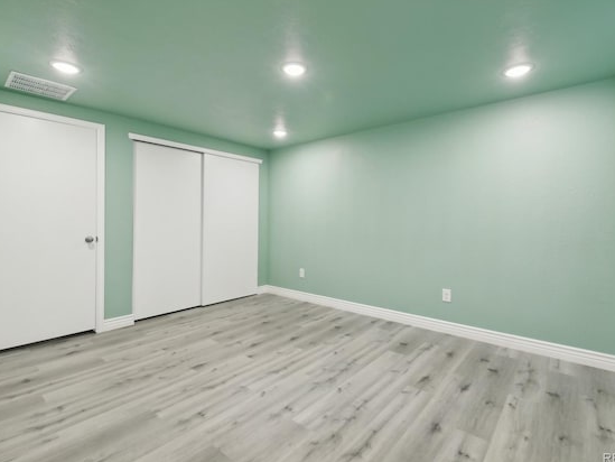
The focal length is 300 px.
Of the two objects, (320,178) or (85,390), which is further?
(320,178)

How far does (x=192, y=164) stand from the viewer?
4.09 meters

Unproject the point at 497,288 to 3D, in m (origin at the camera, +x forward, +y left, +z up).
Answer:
(2.91, -1.87, -0.56)

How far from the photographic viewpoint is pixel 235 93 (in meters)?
2.78

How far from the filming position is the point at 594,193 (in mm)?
2440

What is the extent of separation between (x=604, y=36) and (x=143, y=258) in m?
4.49

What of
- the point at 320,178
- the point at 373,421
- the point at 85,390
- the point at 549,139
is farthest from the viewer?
the point at 320,178

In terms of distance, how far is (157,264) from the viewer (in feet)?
12.4

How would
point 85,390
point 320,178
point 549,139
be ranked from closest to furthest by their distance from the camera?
point 85,390
point 549,139
point 320,178

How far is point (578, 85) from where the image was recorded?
8.16 ft

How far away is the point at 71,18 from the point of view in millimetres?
1789

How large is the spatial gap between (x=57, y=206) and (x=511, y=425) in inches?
161

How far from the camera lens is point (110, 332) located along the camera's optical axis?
3324 millimetres

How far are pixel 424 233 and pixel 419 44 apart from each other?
1995 mm

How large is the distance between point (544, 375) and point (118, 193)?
4413mm

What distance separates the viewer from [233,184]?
4556 millimetres

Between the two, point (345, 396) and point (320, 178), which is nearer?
point (345, 396)

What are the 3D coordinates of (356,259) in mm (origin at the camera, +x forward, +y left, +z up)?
(3984, -657, -375)

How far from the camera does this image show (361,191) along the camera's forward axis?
3.93 m

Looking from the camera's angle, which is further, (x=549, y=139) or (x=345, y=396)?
(x=549, y=139)

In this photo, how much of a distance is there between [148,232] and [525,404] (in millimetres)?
3936

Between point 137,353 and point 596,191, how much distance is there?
13.7ft

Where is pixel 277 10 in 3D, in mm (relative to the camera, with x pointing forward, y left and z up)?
(1672, 166, 1220)
